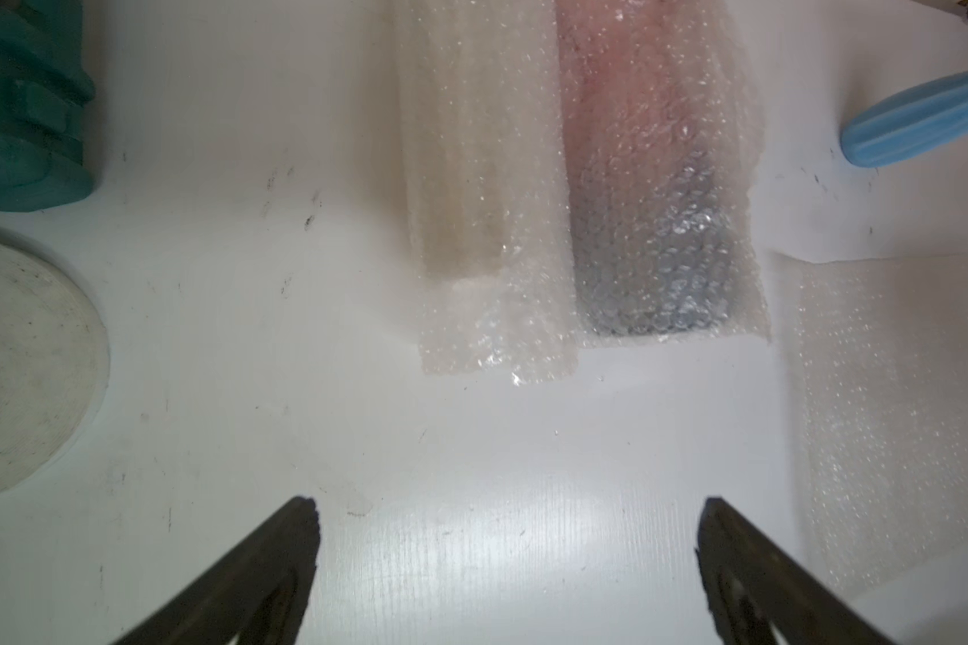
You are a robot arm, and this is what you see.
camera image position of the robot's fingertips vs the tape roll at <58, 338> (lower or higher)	Lower.
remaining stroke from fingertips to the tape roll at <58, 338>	3.9 inches.
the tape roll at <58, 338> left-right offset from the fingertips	Left 8.8 inches.
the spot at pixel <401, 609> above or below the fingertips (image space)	Below.
